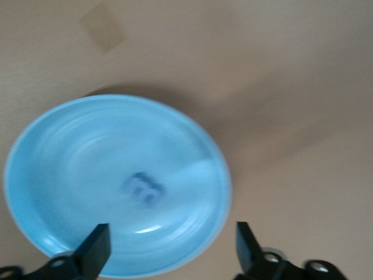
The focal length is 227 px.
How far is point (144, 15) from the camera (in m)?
0.175
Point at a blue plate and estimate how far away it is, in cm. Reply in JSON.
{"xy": [64, 151], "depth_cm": 20.3}
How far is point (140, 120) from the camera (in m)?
0.198
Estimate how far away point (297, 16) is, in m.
0.184
